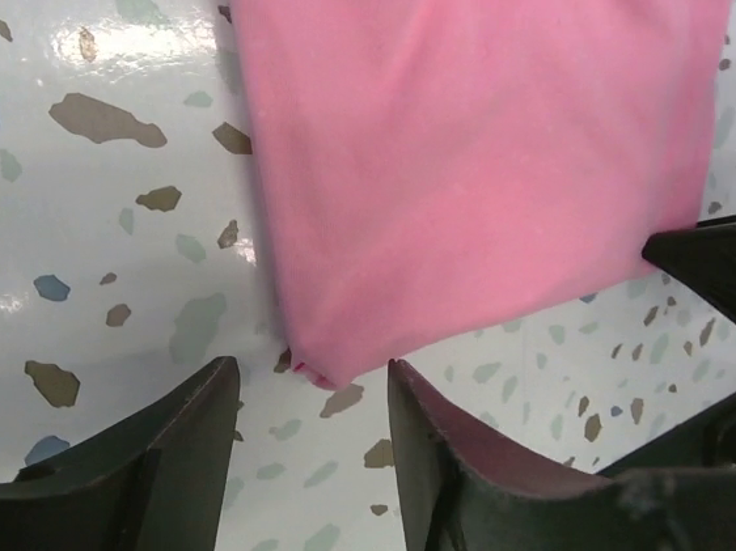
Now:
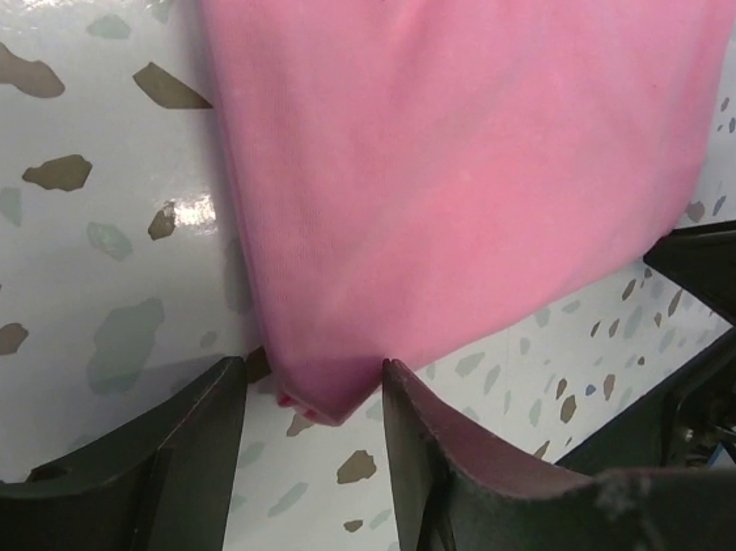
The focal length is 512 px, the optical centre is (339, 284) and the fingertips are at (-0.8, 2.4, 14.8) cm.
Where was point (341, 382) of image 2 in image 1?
[348, 365]
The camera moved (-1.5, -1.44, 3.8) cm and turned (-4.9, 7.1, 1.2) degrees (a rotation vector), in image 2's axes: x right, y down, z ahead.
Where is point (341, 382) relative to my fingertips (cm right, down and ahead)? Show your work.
In image 1: (348, 365)
Lens distortion: small
With the camera's turn undone = (348, 365) rotated by (4.9, -7.1, -1.2) degrees = (286, 321)
Shift in y = 321 - 382 = -61 px
Pixels from centre = 321 - 284 = 37 px
Depth = (focal length × move down - pixels from centre × move ahead) / shift = (512 × (-1.44) - 37 × 3.8) / (-61) = (-737.28 - 140.6) / (-61) = -877.88 / (-61) = 14.4 cm
Right of the camera = (x - centre x) × depth / focal length = (341 - 339) × 14.4 / 512 = 0.1 cm
Down from the camera = (y - centre y) × depth / focal length = (382 - 284) × 14.4 / 512 = 2.8 cm
From the fingertips = (right, down, depth) - fingertips = (0.1, 2.8, 14.4) - (-0.8, 2.4, 14.8) = (0.9, 0.4, -0.4) cm
Between the fingers? yes
